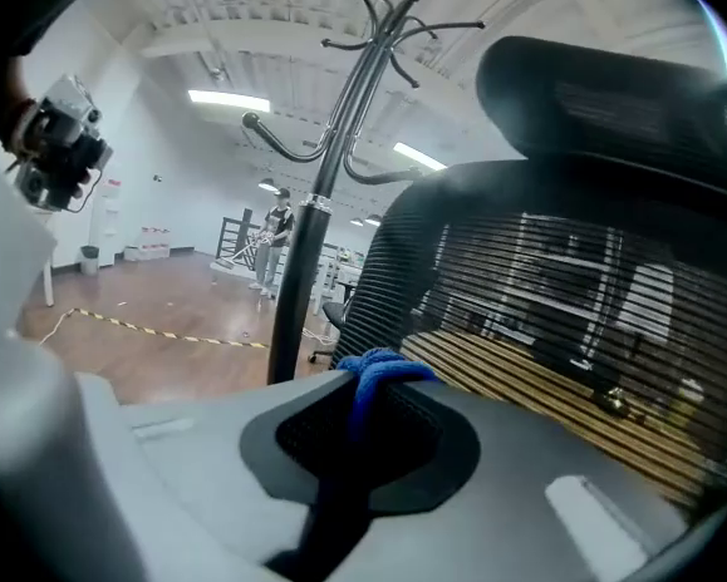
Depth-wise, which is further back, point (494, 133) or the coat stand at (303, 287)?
point (494, 133)
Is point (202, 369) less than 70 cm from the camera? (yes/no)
no
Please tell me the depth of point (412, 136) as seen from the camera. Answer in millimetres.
approx. 2475 mm
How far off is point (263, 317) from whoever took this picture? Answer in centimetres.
approx. 208 cm
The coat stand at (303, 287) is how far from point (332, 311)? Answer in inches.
approx. 44 in
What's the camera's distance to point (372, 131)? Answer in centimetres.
approx. 261 cm
